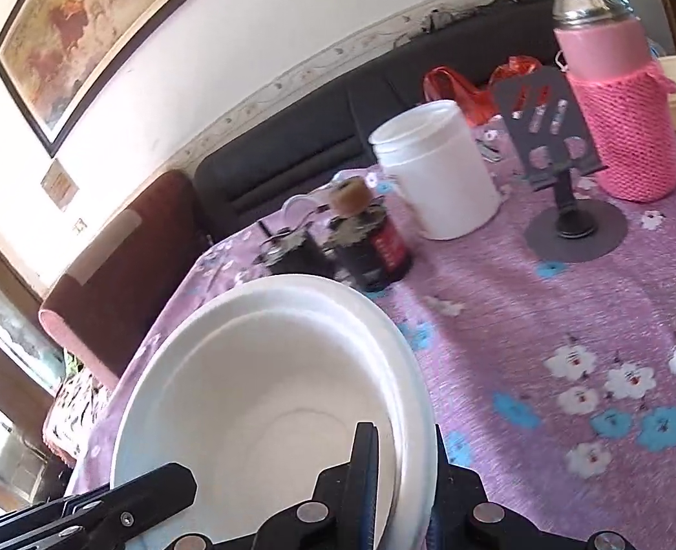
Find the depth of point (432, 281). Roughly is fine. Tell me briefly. 32 cm or so.
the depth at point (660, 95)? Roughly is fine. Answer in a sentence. Point (660, 95) sits about 19 cm away.
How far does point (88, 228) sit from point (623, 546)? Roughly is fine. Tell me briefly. approx 290 cm
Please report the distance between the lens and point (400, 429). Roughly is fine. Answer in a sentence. The depth is 9 cm.
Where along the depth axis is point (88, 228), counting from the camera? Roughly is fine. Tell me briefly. Maybe 231 cm.
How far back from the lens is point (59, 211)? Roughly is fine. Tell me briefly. 226 cm from the camera.
